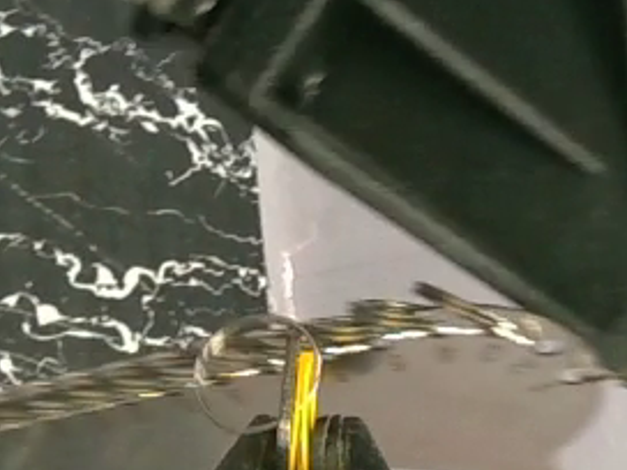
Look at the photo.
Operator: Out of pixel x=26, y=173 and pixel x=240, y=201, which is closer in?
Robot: Pixel x=26, y=173 is in front.
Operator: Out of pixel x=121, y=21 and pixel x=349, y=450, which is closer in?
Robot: Pixel x=349, y=450 is in front.
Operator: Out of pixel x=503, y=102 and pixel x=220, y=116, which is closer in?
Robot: Pixel x=503, y=102 is in front.
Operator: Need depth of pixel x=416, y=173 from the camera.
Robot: Somewhere near 13.9 cm.
